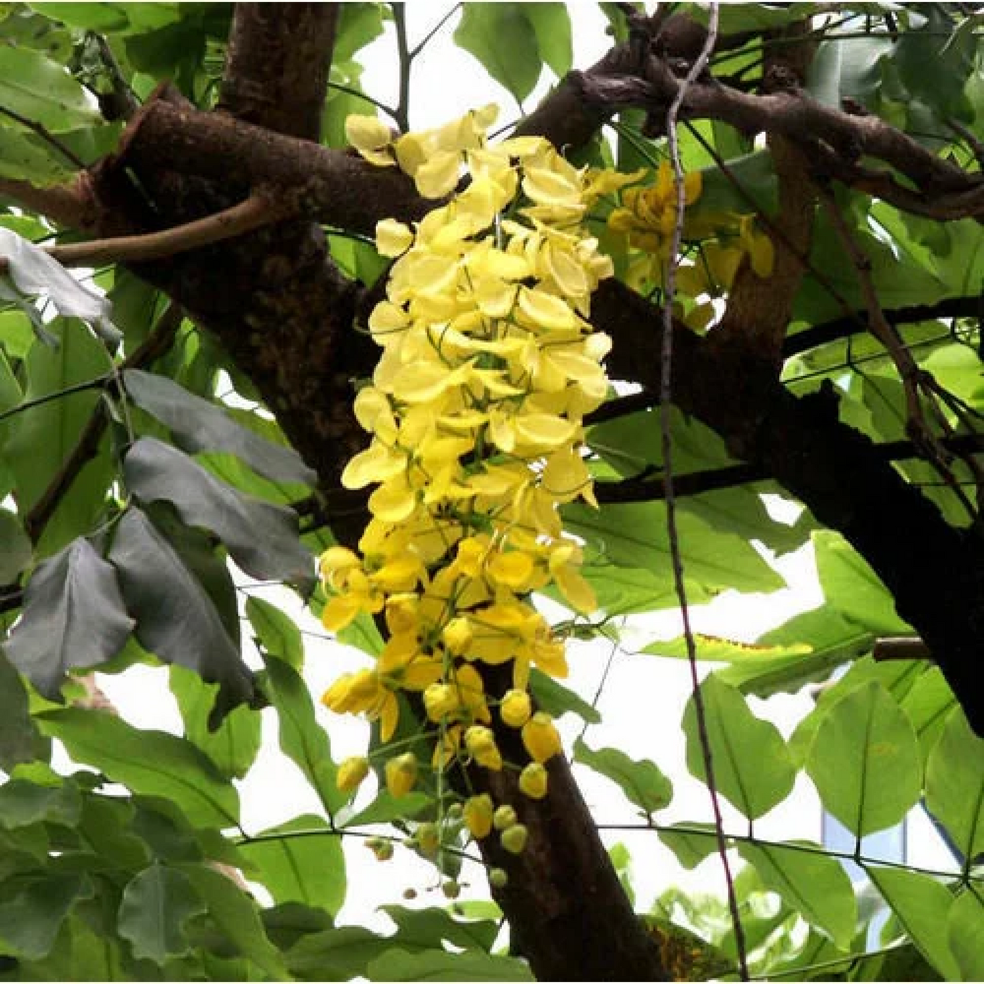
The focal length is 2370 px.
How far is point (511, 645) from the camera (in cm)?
102.1
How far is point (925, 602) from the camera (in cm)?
130.0
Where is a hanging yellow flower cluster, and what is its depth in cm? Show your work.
Location: (474, 444)
Opposite edges: (468, 827), (492, 107)
Size in pixels = √((492 - 468)² + (827 - 107)²) = 720 px
Real size ≈ 31.3 cm
Distance from the camera = focal length · real size / size in pixels = 2370 · 31.3 / 720 = 103.0 cm
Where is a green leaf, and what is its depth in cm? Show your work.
Location: (652, 547)
Opposite edges: (564, 514), (784, 583)
Size in pixels = √((784 - 564)² + (583 - 514)²) = 231 px
Real size ≈ 13.9 cm
Distance from the camera = focal length · real size / size in pixels = 2370 · 13.9 / 231 = 142.6 cm
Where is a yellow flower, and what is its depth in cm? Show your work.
Location: (654, 210)
Opposite edges: (629, 243), (691, 171)
Size in pixels = √((691 - 629)² + (243 - 171)²) = 95 px
Real size ≈ 5.2 cm
Distance from the camera = focal length · real size / size in pixels = 2370 · 5.2 / 95 = 129.7 cm
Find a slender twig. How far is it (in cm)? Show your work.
Location: (666, 471)
Opposite edges: (714, 3), (742, 974)
Size in pixels = √((742 - 714)² + (974 - 3)²) = 971 px
Real size ≈ 41.9 cm
Distance from the camera = focal length · real size / size in pixels = 2370 · 41.9 / 971 = 102.3 cm
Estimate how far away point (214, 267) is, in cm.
132.0
